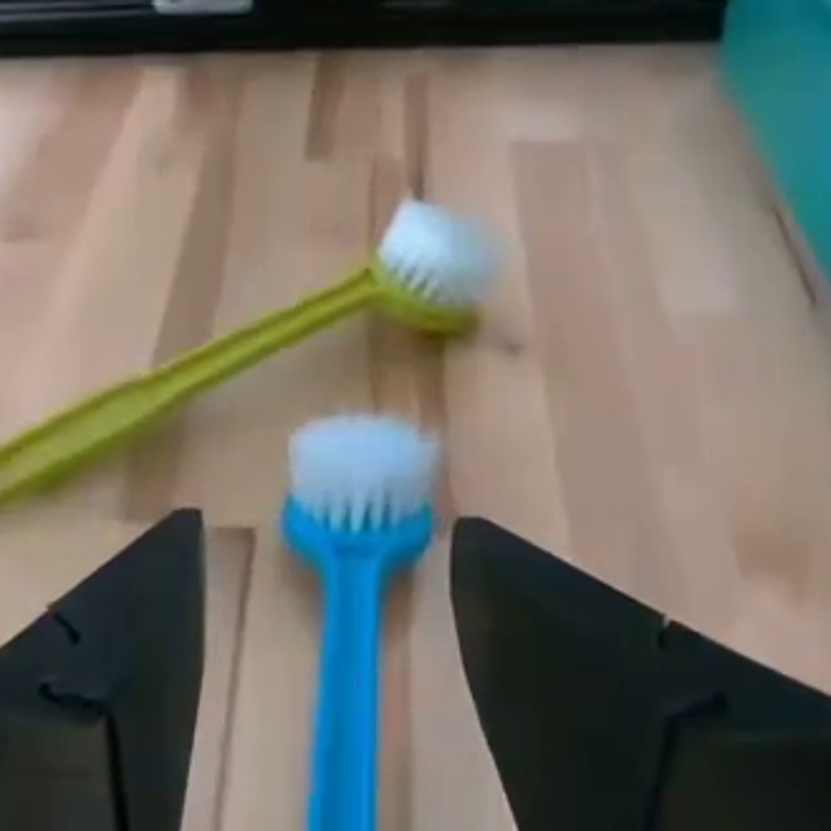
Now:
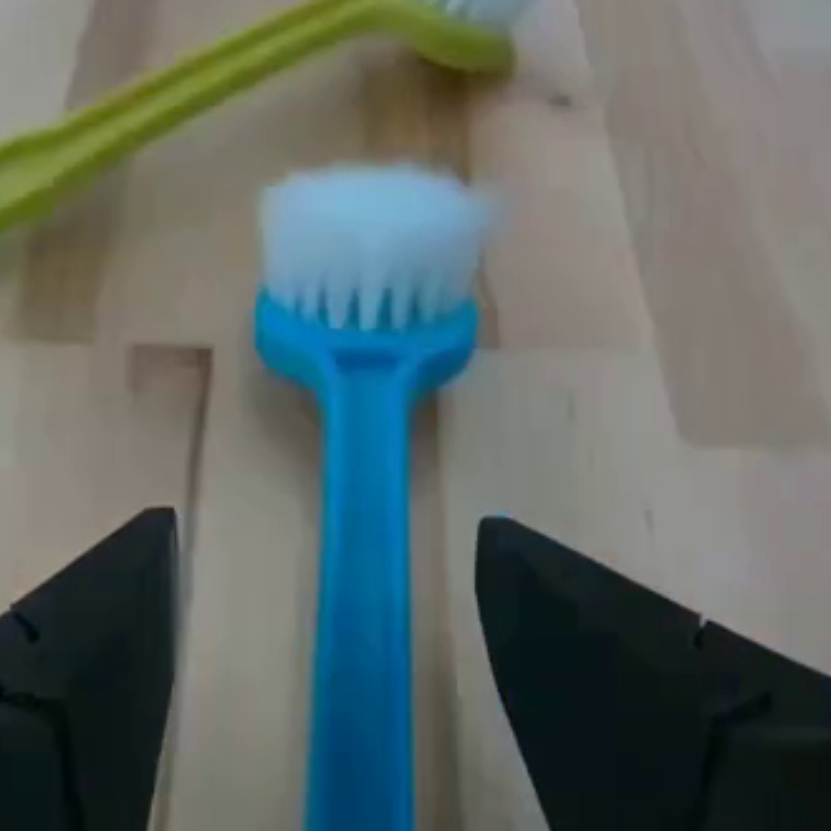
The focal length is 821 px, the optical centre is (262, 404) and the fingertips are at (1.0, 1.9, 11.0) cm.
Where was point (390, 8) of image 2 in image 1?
[385, 294]
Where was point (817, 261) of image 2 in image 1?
[689, 471]
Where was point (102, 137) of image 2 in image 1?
[180, 384]
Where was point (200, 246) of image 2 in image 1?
[246, 460]
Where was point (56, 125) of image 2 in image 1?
[149, 374]
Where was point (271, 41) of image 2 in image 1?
[300, 317]
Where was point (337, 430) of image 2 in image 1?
[332, 597]
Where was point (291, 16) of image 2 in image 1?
[316, 297]
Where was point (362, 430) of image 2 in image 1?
[349, 597]
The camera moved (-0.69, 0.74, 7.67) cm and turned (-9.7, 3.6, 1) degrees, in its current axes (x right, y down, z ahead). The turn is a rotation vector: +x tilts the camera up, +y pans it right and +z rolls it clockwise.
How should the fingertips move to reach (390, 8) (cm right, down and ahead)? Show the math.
Same point in image 1: (385, 294)
Lens distortion: small
With the camera's turn undone = (385, 294) rotated by (9.7, -3.6, -1) degrees = (333, 147)
Shift in y = 147 - 8 = 139 px
Pixels from centre = 147 - 404 = -257 px
Depth = (focal length * move down - pixels from centre * move ahead) / shift = (821 * 0.74 - (-257) * 7.67) / 139 = (607.54 - (-1971.19)) / 139 = 2578.73 / 139 = 18.6 cm
Right of the camera = (x - centre x) * depth / focal length = (390 - 262) * 18.6 / 821 = 2.9 cm
Down from the camera = (y - centre y) * depth / focal length = (8 - 404) * 18.6 / 821 = -9.0 cm
Offset = (right, down, depth) - fingertips = (2.9, -9.0, 18.6) - (1.0, 1.9, 11.0) = (1.9, -10.9, 7.6) cm
Between the fingers? no
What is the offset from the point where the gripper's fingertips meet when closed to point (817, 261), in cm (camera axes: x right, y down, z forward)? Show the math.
Same point in image 1: (689, 471)
Lens distortion: small
With the camera's turn undone = (689, 471) rotated by (9.7, -3.6, -1) degrees = (626, 325)
Shift in x = 626 - 817 = -191 px
Pixels from centre = 626 - 262 = 364 px
Depth = (focal length * move right - pixels from centre * move ahead) / shift = (821 * (-0.69) - 364 * 7.67) / (-191) = (-566.49 - 2791.88) / (-191) = -3358.37 / (-191) = 17.6 cm
Right of the camera ~ 12.1 cm
Down from the camera ~ -3.1 cm
Offset = (right, down, depth) - fingertips = (12.1, -3.1, 17.6) - (1.0, 1.9, 11.0) = (11.1, -5.0, 6.6) cm
Between the fingers? no
